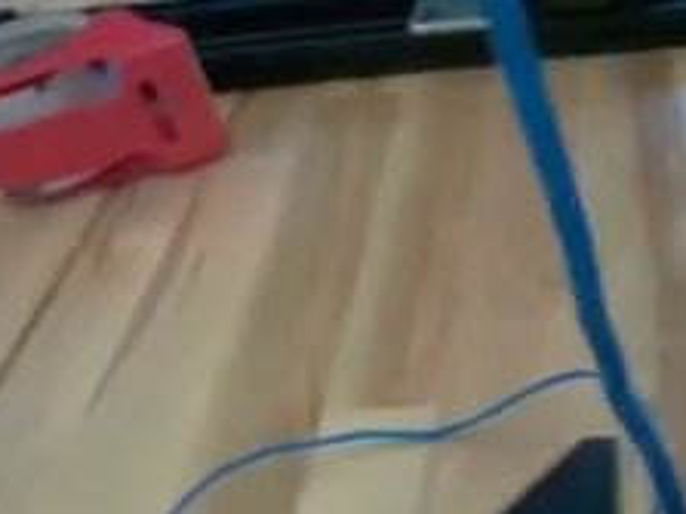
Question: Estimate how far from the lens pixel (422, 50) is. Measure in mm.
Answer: Roughly 505 mm from the viewpoint.

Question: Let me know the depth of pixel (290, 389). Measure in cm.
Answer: The depth is 35.8 cm.

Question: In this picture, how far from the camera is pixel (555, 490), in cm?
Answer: Estimated at 8.6 cm.

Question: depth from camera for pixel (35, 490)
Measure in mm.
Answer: Looks like 354 mm.

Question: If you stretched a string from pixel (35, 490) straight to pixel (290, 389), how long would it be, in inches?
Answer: Estimated: 3.4 in.

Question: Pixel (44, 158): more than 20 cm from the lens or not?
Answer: Yes.

